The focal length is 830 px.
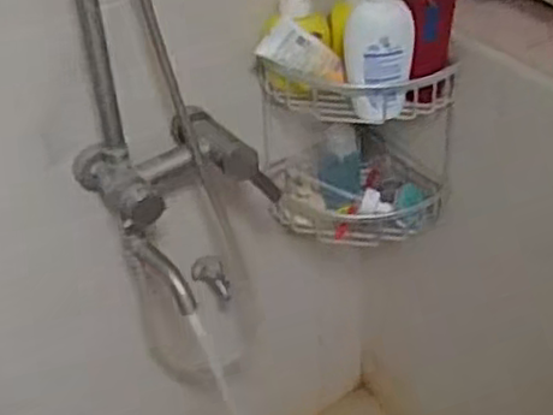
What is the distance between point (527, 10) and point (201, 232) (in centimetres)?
60.9

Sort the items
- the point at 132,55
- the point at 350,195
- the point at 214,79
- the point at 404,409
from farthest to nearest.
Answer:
1. the point at 404,409
2. the point at 214,79
3. the point at 350,195
4. the point at 132,55

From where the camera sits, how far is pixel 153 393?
1.35 meters

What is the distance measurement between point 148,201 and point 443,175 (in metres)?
0.53

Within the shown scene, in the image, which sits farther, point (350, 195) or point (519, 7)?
point (350, 195)

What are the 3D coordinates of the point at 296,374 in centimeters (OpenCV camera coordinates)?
(4.2, 33.6, 170.0)

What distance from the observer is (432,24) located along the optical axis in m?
1.09

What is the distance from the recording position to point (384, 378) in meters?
1.71

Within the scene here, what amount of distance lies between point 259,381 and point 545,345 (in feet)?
1.92

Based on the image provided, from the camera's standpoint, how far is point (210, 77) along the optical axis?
60.31 inches

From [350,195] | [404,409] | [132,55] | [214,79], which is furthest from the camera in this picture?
[404,409]

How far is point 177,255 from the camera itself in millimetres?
1361

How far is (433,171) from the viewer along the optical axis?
1.36m

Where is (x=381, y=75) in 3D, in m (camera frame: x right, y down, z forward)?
(0.142, -0.179, 1.105)

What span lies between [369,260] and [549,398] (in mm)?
429

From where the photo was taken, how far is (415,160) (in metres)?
1.37

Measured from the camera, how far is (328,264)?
5.427 feet

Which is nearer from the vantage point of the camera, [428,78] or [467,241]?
[428,78]

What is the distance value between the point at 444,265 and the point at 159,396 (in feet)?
1.77

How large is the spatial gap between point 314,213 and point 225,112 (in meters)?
0.30

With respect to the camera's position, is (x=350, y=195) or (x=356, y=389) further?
(x=356, y=389)

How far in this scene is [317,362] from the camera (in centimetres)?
169.6

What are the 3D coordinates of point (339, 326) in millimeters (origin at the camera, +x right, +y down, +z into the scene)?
(130, 242, 1704)
